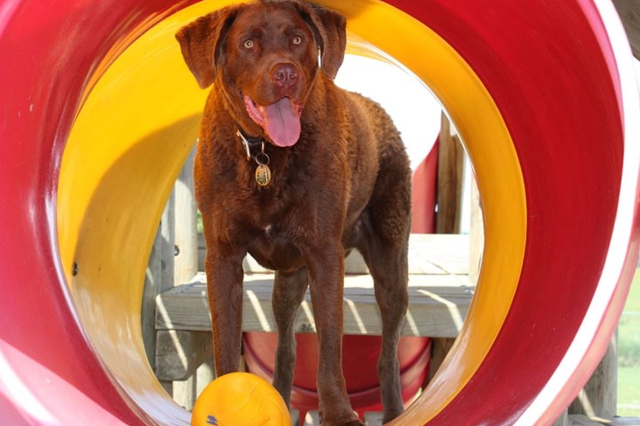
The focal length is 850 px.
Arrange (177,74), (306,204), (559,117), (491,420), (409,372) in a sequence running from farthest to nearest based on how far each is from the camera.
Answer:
(409,372) > (177,74) > (306,204) > (559,117) > (491,420)

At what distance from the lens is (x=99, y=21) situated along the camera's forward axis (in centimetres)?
270

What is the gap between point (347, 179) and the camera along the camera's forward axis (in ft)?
11.3

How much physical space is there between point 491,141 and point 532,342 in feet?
4.07

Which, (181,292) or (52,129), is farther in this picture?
(181,292)

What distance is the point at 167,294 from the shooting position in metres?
5.22

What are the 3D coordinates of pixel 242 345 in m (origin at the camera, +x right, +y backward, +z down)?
(-0.60, -6.54, 1.03)

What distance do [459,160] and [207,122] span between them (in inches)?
139

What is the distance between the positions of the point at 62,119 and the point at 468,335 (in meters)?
1.84

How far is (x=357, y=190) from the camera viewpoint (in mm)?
3792

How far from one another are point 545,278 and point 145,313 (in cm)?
294

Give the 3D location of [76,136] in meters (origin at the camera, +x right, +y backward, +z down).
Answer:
(-1.15, -3.98, -0.36)

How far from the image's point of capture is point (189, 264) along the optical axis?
5.86 meters

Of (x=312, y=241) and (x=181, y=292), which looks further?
(x=181, y=292)

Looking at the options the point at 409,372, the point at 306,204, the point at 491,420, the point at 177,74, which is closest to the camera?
the point at 491,420

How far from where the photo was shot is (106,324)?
4.23m

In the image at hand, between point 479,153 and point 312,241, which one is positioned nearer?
point 312,241

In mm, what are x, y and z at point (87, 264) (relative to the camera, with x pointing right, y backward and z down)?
(-1133, -4113, 251)

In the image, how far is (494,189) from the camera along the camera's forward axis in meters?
3.70

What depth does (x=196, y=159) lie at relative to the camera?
351cm

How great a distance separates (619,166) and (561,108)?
49cm

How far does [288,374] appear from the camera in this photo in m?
4.23

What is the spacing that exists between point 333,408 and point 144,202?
2.04 metres
